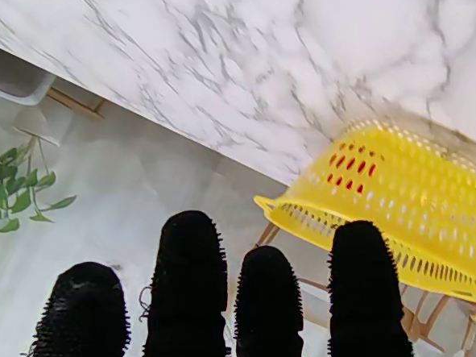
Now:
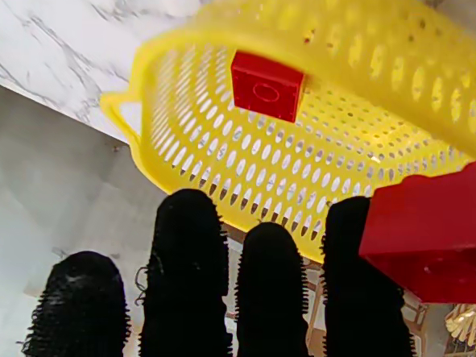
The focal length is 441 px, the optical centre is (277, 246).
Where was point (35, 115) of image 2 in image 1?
hidden
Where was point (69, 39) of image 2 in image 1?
[219, 119]
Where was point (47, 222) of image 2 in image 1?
[173, 204]
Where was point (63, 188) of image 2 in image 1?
[184, 177]
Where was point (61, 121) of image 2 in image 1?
hidden
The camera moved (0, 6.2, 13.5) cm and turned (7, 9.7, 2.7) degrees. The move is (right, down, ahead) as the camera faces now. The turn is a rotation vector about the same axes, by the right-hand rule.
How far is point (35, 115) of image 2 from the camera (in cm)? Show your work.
Match in image 1: hidden, so can't triangulate
Depth ≈ 59.6 cm
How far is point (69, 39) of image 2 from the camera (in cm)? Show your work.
Match in image 1: (219, 119)
Lens distortion: small
With the camera's turn undone = (219, 119) rotated by (-7, -9.7, -2.7) degrees = (138, 177)
Disparity in y = 177 − 39 = 138 px
Pixels from centre = 177 − 246 = -69 px
Depth = (focal length × move down − pixels from centre × move ahead) / disparity = (441 × 6.2 − (-69) × 13.5) / 138 = (2734.2 − (-931.5)) / 138 = 3665.7 / 138 = 26.6 cm
